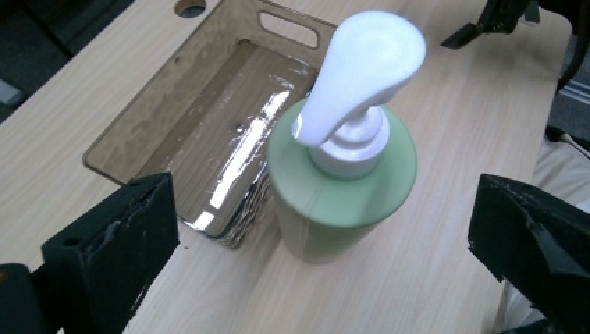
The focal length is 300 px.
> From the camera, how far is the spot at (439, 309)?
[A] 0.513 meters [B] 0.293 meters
[B] 0.293 meters
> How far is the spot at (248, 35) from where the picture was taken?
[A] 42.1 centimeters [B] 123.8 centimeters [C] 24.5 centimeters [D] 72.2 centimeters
[A] 42.1 centimeters
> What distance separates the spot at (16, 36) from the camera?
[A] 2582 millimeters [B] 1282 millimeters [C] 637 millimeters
[B] 1282 millimeters
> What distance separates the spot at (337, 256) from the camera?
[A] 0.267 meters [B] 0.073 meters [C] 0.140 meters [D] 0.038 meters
[A] 0.267 meters
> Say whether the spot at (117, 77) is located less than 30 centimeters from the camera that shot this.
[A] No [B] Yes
[A] No
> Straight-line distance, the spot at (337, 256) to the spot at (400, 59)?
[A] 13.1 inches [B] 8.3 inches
[B] 8.3 inches
